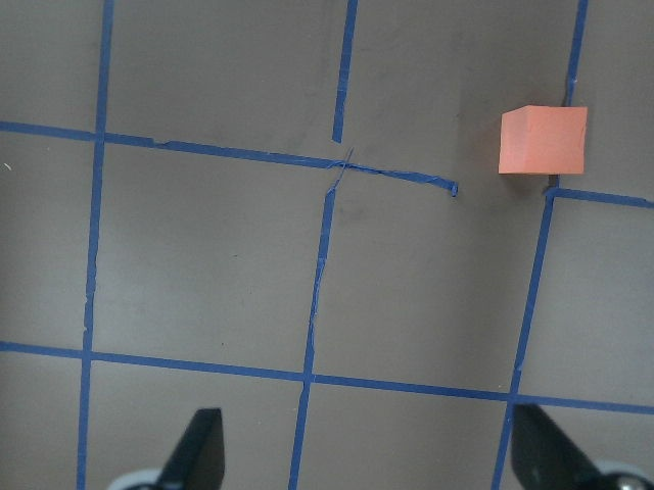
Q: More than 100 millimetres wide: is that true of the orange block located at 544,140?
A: no
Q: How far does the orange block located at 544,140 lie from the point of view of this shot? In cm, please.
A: 44.3 centimetres
